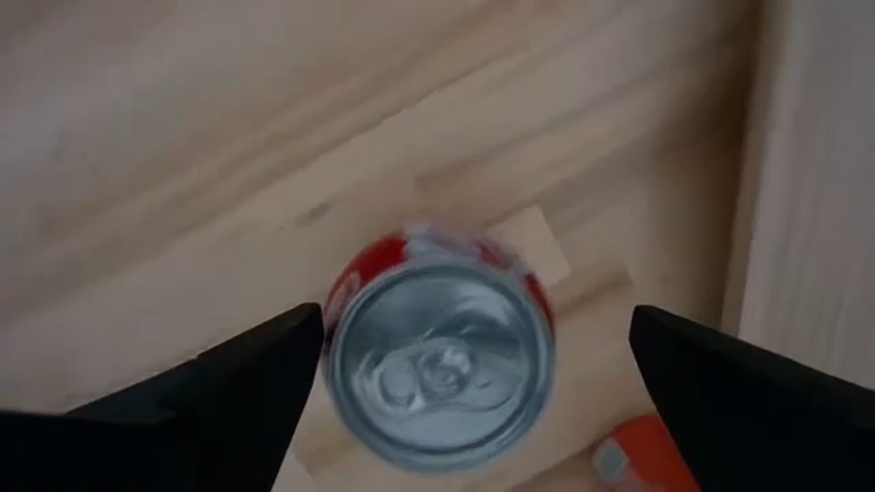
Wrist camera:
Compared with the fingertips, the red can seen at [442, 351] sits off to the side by 0.01 m to the left.
